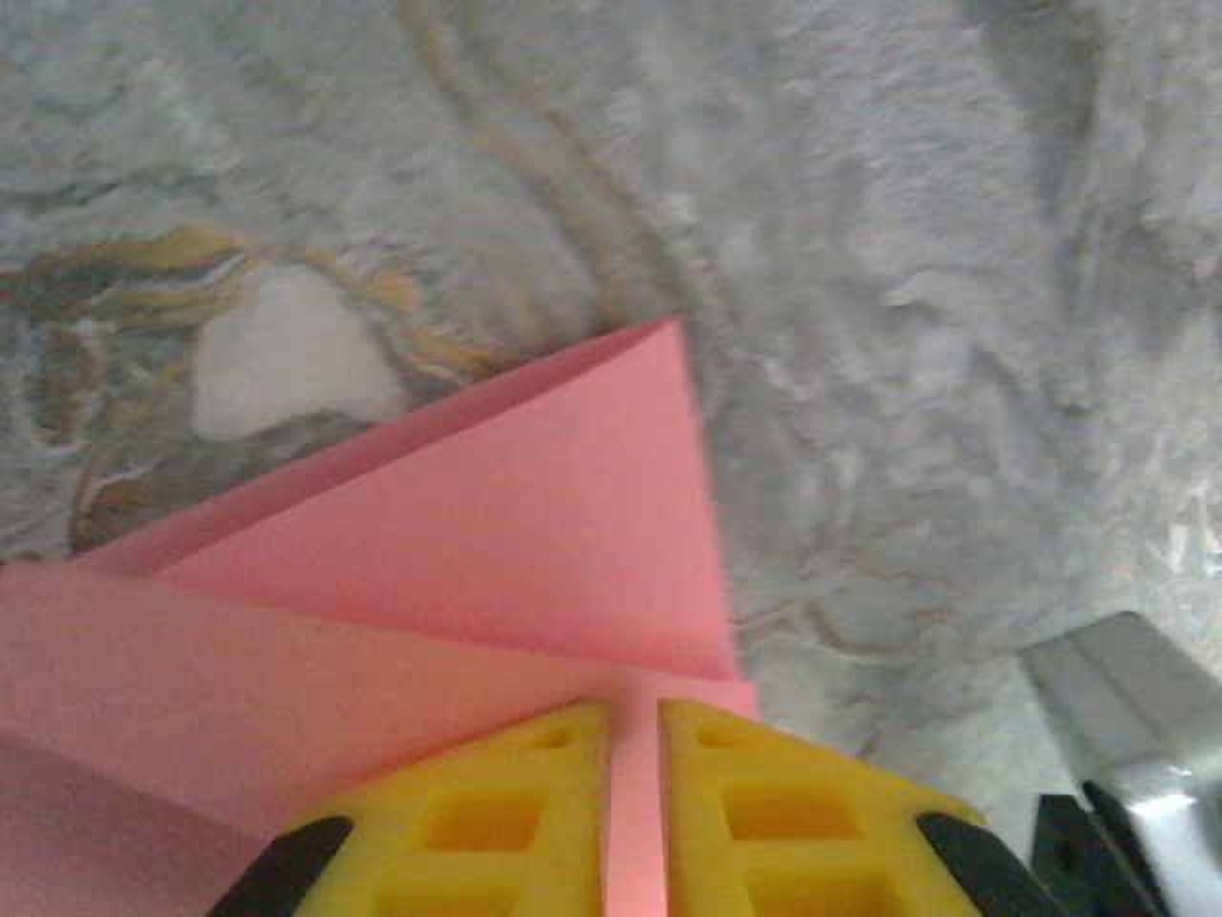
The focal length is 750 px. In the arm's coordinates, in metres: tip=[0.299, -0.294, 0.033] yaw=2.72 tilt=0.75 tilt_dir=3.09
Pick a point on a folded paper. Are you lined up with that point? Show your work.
Folded paper: at (497, 533)
Where the gripper would land if lowered straight down: (543, 685)
Error right in the picture ≈ -0.015 m
Error up in the picture ≈ 0.029 m
Picture right, in the arm's axes = (cos(yaw), sin(yaw)) = (cos(2.72), sin(2.72)) = (-0.912, 0.409)
Picture up, in the arm's axes = (-sin(yaw), cos(yaw)) = (-0.409, -0.912)
Move = error right * picture right + error up * picture up = -0.015 * (-0.912, 0.409) + 0.029 * (-0.409, -0.912) = (0.002, -0.033) m
Target = tip + move = (0.299, -0.294) + (0.002, -0.033) = (0.301, -0.327) m
Distance to move = sqrt(0.002^2 + (-0.033)^2) = 0.033 m
Lined up (within 0.02 m)? 0.033 >= 0.02, so no
